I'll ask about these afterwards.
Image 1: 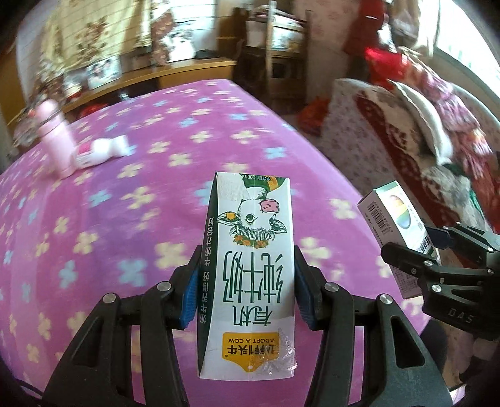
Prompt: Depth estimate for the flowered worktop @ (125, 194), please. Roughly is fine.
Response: ~25 cm

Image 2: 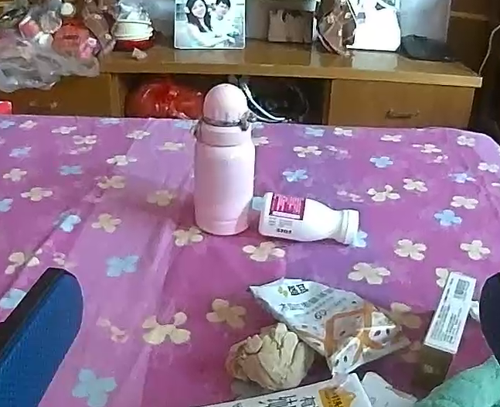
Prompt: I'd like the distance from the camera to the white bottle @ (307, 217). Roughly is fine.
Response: ~52 cm

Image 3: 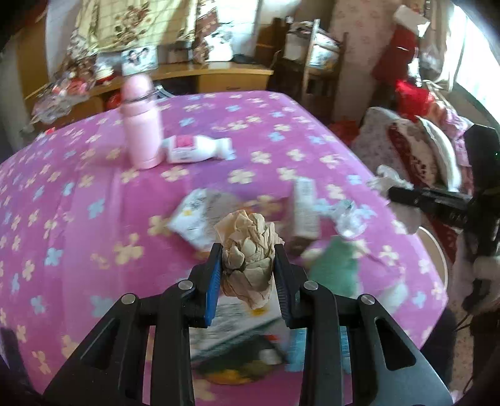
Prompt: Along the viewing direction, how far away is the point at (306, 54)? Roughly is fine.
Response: ~101 cm

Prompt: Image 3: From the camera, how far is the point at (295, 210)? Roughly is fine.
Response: ~24 cm

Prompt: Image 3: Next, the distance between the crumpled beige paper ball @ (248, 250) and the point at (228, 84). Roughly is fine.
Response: ~138 cm

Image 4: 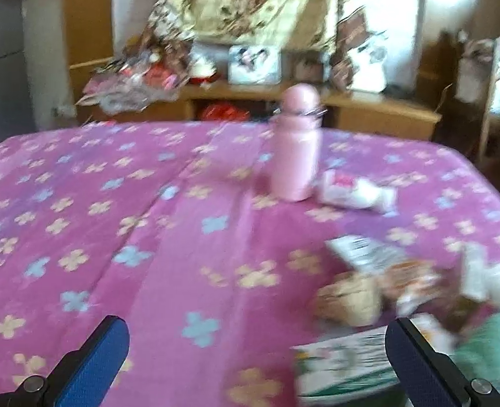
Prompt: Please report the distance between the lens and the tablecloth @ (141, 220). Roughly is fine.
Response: ~41 cm

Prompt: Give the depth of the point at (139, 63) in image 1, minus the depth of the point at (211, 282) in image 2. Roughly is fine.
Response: 52 cm

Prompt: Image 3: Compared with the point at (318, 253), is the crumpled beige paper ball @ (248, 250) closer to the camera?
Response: Yes

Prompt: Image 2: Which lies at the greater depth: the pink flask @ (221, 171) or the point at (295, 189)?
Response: The point at (295, 189)

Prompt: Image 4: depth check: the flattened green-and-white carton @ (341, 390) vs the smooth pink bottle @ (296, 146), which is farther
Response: The smooth pink bottle

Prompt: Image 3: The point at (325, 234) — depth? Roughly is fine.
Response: ~28 cm

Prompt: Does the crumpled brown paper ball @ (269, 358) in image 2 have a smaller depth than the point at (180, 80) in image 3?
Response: Yes

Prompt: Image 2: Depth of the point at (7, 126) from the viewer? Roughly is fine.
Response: ~83 cm

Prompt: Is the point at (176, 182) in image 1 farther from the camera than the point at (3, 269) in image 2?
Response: No

